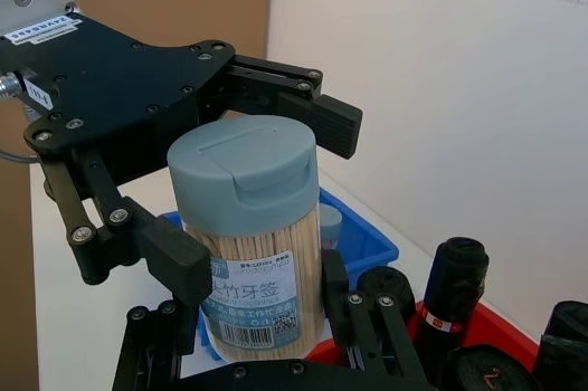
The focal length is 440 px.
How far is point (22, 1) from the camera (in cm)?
19.4
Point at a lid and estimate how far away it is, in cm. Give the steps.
Pixel: (244, 172)
Edges: (174, 187), (316, 164)
Span in pixels = √((316 − 174)² + (187 − 164)²) = 144 px
Actual span ≈ 4.3 cm
Depth = focal length × actual span ÷ span in pixels = 440 × 4.3 ÷ 144 = 13.1 cm
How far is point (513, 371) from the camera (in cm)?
24.8
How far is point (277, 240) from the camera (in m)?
0.13
